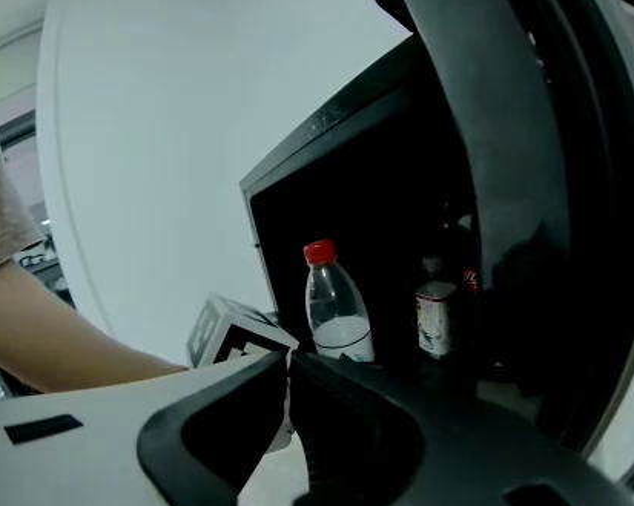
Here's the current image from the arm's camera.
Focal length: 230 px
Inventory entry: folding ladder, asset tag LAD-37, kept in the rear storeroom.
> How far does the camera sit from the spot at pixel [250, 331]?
It's 6.6 inches away.
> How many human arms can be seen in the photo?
There is one human arm visible.
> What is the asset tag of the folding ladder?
The folding ladder's asset tag is LAD-37.
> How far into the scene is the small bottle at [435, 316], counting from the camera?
Around 14.4 inches.
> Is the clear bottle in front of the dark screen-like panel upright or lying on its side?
Upright
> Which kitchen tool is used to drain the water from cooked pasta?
A colander
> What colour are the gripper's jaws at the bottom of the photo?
Black
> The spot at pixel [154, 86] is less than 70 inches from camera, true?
Yep.
